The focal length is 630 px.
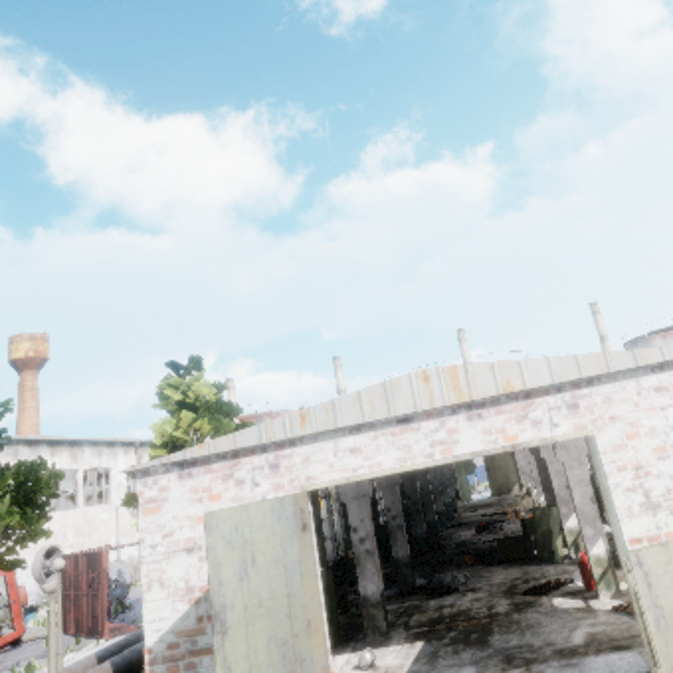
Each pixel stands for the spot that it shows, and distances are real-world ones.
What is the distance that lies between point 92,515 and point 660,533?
44619 mm

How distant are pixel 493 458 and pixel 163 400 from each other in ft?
125

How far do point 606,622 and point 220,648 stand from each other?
8872 millimetres

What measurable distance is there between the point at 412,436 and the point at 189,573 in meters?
5.09

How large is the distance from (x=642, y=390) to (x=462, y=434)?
3.54 metres

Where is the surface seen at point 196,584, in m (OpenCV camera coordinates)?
(-2.59, 4.63, 13.48)

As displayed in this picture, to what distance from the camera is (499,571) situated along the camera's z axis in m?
23.3

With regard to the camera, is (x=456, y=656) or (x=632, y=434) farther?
(x=456, y=656)

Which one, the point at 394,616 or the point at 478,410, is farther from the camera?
the point at 394,616

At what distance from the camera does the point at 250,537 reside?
11628 mm

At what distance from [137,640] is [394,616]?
701 centimetres

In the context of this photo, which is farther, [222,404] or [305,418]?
[222,404]

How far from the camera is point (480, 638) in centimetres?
1575

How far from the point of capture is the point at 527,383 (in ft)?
40.3

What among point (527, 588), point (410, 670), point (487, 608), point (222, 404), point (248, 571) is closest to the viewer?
point (248, 571)

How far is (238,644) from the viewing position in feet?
35.8

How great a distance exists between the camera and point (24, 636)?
3116 cm

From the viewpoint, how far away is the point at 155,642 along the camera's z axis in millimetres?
13494

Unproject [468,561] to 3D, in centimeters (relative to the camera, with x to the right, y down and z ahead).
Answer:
(524, 839, 2588)

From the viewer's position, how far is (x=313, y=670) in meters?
12.2

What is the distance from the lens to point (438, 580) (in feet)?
74.2

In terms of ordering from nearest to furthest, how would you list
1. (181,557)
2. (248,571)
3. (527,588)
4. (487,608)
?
(248,571), (181,557), (487,608), (527,588)

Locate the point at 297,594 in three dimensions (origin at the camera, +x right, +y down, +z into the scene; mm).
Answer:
(-596, 4456, 12318)
